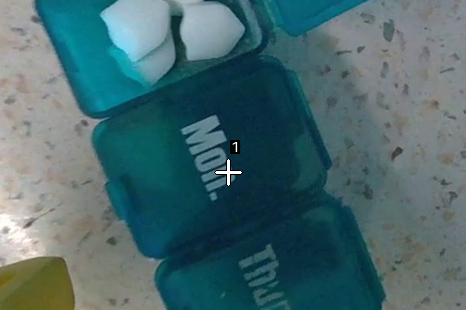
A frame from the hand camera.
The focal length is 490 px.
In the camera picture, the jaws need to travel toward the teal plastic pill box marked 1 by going up.
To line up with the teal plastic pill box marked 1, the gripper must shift left.
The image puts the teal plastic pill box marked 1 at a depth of 0.092 m.
